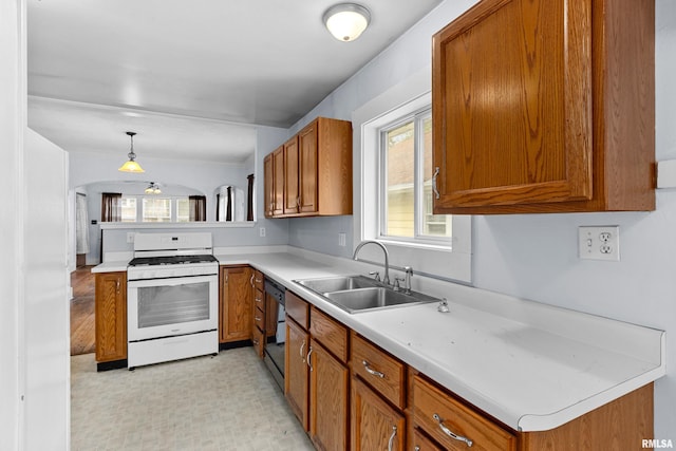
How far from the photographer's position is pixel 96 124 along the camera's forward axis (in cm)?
388

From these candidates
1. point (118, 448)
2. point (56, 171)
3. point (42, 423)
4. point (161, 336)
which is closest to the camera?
point (42, 423)

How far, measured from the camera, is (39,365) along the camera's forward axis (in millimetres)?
1228

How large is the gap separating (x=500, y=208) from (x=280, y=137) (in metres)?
3.27

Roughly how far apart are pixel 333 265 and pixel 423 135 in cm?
128

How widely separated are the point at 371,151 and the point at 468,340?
158 cm

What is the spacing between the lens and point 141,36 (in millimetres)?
2016

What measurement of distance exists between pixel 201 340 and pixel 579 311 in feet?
9.58

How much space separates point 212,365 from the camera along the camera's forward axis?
2.91 meters

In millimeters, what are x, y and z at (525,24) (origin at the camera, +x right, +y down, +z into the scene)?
(525, -562, 951)

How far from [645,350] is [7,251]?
1732 mm

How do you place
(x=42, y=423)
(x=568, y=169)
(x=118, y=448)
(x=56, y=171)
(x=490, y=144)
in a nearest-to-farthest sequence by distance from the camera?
(x=568, y=169)
(x=490, y=144)
(x=42, y=423)
(x=56, y=171)
(x=118, y=448)

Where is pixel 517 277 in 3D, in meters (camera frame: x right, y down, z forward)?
(0.70, 0.20, 1.34)

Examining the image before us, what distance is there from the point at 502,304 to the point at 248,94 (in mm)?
2578

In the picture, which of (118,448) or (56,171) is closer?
(56,171)

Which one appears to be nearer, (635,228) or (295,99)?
(635,228)

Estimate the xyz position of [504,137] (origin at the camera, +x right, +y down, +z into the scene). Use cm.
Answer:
(50, -26, 101)

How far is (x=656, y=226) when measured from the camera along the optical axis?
37.4 inches

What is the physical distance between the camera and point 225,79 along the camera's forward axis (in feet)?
8.66

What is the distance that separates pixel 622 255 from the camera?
40.2 inches

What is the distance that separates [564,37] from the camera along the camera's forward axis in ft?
2.79

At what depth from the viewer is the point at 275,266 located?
2805 millimetres

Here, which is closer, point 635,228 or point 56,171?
point 635,228
